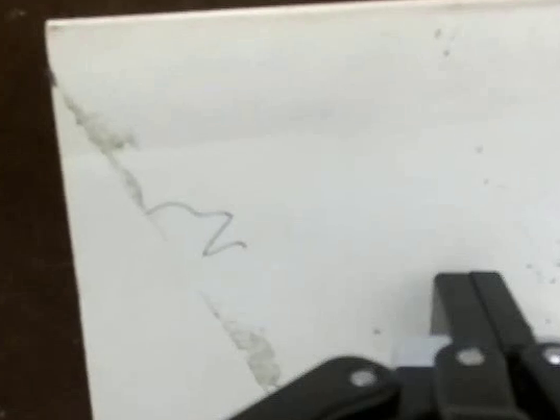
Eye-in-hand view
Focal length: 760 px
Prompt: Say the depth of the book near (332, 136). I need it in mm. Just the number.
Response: 169

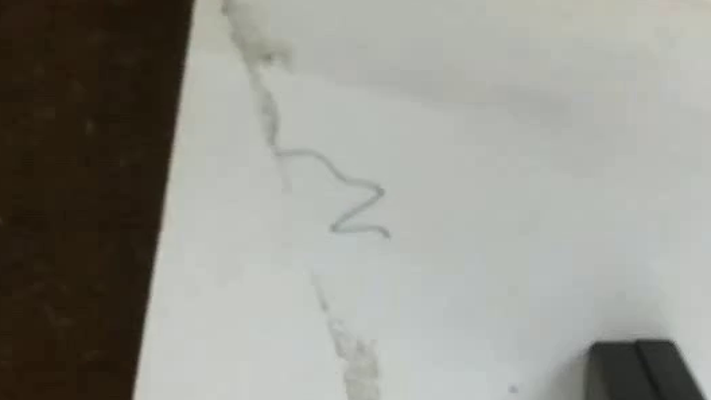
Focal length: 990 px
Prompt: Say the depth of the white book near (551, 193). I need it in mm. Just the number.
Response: 163

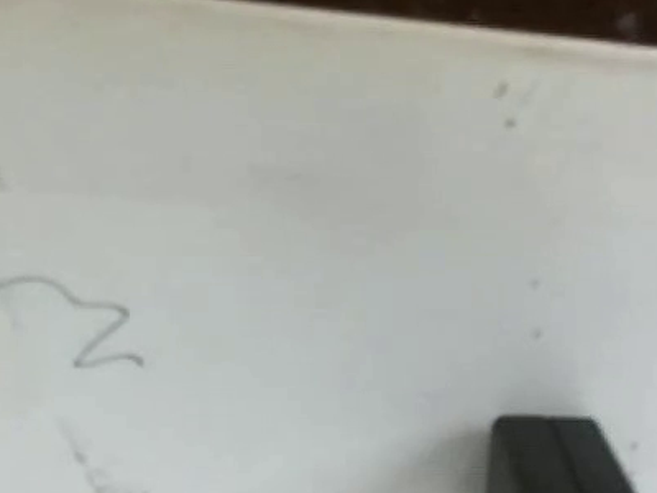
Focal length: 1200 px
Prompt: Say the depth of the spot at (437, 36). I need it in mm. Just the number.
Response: 165

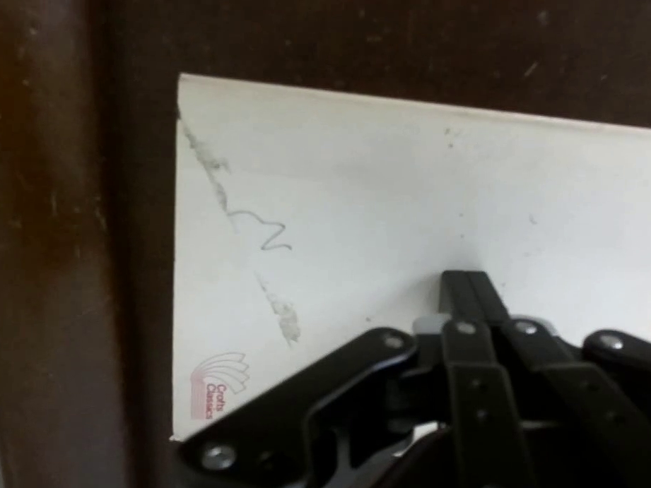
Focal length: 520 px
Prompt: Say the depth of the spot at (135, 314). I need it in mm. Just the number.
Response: 183

